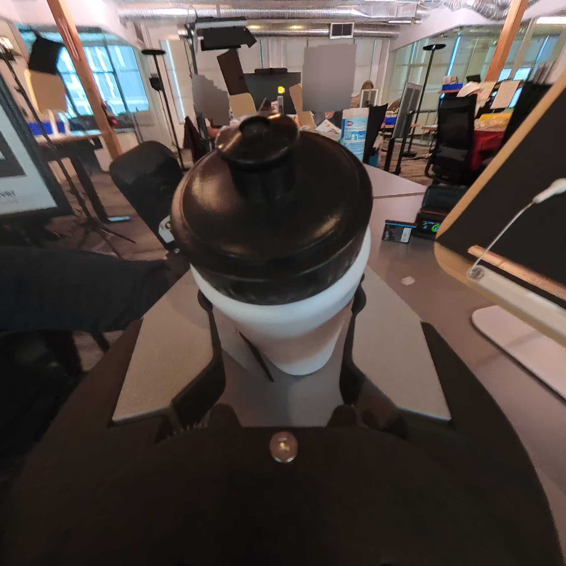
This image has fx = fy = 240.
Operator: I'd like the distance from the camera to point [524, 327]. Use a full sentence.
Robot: From the viewpoint of this photo, point [524, 327] is 27.8 cm away.
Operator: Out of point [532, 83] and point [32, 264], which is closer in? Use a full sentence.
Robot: In the depth comparison of point [532, 83] and point [32, 264], the closer one is point [32, 264].
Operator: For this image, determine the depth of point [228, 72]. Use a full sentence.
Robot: The depth of point [228, 72] is 156.7 cm.
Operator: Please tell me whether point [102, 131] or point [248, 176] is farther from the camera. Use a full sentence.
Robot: Of point [102, 131] and point [248, 176], the more distant from the viewpoint is point [102, 131].
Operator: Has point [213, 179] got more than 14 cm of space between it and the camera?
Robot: No
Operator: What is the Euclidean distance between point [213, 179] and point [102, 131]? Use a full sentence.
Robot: Point [213, 179] and point [102, 131] are 556.6 cm apart.
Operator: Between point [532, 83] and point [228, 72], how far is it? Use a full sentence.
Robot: Point [228, 72] and point [532, 83] sit about 162.6 cm from each other.
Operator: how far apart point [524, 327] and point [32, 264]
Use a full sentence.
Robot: Point [32, 264] lies at a distance from point [524, 327] of about 58.9 cm.
